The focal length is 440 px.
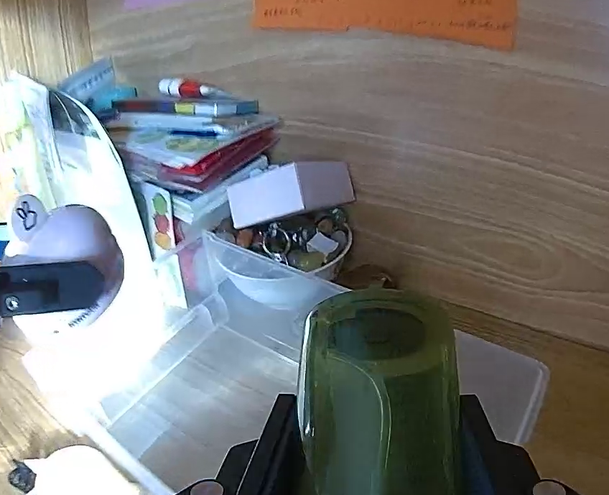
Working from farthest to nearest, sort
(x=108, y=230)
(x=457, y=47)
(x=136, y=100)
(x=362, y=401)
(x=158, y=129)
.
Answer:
(x=136, y=100) > (x=158, y=129) > (x=457, y=47) > (x=108, y=230) > (x=362, y=401)

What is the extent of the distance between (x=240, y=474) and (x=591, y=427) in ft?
0.88

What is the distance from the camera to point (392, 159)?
1.096 ft

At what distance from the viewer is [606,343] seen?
289mm

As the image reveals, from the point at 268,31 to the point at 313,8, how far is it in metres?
0.05

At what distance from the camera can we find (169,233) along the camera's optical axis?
0.35 meters

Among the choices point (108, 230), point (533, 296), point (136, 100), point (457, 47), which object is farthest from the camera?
point (136, 100)

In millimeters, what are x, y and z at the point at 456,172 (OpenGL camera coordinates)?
(109, 57, -308)

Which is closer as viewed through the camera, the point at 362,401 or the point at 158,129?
the point at 362,401

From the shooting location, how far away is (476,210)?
31.2 centimetres

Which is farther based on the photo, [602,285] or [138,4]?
[138,4]

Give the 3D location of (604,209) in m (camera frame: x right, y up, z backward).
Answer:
(0.201, 0.032, -0.251)

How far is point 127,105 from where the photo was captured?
0.40 meters

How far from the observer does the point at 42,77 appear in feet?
1.40

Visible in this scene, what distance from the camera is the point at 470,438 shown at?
8.5 centimetres

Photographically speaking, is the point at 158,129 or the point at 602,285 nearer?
the point at 602,285

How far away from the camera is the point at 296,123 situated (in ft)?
1.21

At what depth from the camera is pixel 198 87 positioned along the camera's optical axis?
38.5 cm

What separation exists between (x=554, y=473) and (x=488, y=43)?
27.9cm

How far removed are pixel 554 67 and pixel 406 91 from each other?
0.11 m

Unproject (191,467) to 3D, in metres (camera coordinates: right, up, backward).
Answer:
(-0.076, -0.134, -0.248)

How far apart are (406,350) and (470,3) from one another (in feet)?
0.82

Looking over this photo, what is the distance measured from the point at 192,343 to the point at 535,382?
0.828 ft
